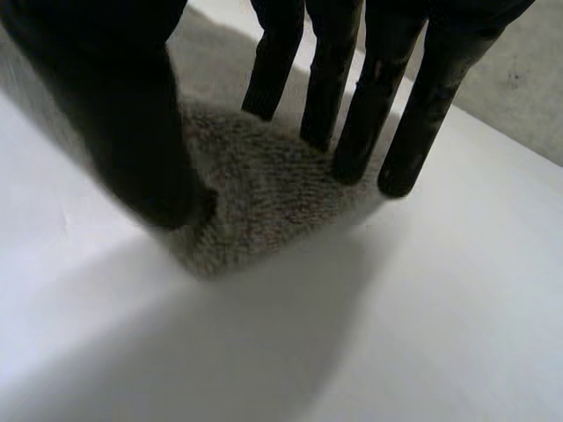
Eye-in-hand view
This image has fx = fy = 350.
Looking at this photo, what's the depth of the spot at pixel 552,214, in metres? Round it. 0.34 m
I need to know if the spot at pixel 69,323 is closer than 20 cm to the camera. yep
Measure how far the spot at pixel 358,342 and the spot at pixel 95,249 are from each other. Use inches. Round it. 4 in
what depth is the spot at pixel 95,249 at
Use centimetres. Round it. 14 cm
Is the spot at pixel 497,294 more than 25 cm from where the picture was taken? nope
